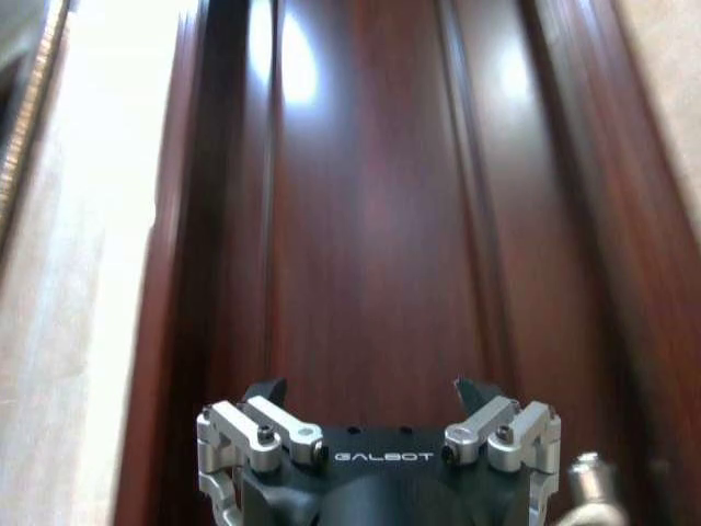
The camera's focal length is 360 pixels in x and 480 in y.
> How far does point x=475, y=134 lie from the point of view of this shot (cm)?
56.6 centimetres
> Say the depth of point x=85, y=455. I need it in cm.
63.7 centimetres
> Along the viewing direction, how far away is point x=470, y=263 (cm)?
52.2 centimetres
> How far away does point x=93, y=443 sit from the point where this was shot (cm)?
62.7 centimetres
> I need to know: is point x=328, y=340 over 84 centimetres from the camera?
No
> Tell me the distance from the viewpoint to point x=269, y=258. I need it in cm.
63.6 centimetres
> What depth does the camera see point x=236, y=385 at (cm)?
62.7 centimetres
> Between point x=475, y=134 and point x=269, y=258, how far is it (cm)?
38.1 centimetres
